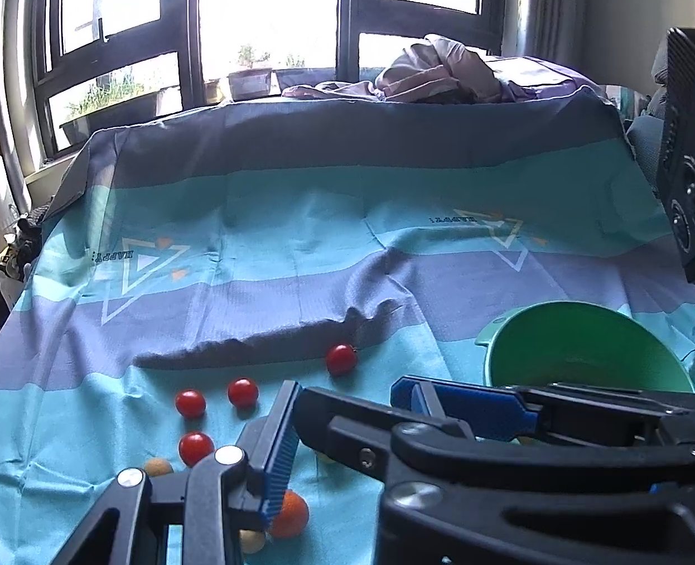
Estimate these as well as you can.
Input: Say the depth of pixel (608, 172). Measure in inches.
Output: 20.8 inches
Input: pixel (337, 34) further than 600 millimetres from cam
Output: Yes
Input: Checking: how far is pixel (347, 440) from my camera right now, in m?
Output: 0.071 metres
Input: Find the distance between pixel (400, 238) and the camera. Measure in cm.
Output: 47.6 centimetres
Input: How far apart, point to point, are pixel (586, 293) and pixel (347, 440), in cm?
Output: 49.2 centimetres
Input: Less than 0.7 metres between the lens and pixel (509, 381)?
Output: Yes
